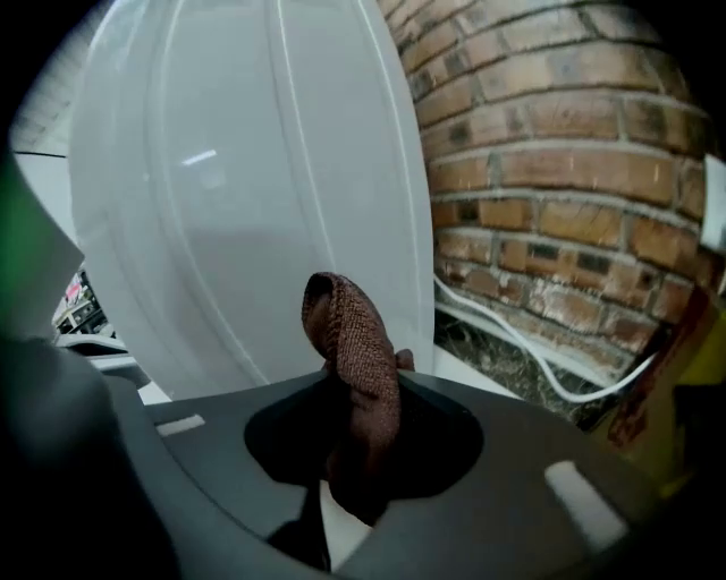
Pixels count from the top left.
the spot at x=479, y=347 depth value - 29.8 cm
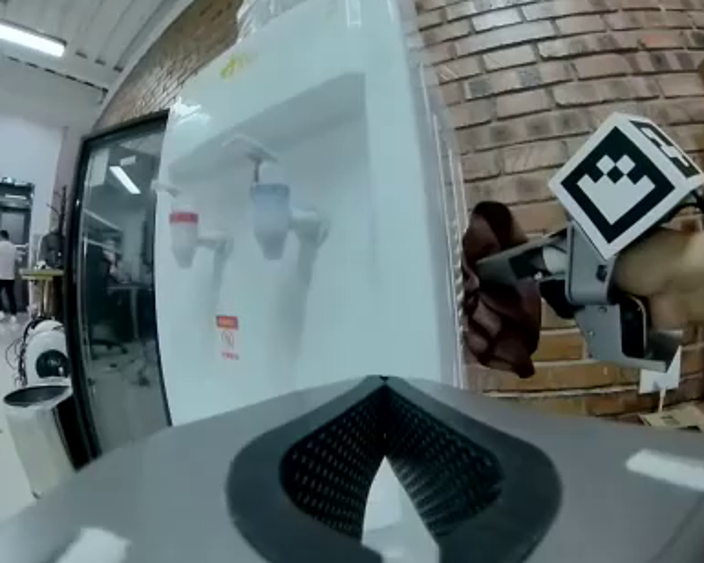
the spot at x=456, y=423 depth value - 7.5 cm
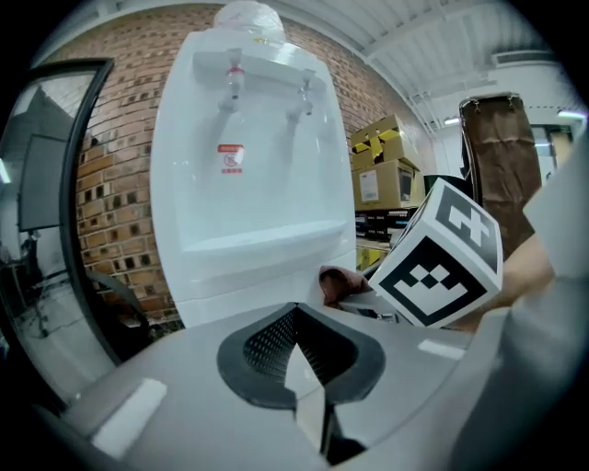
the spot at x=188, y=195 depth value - 13.7 cm
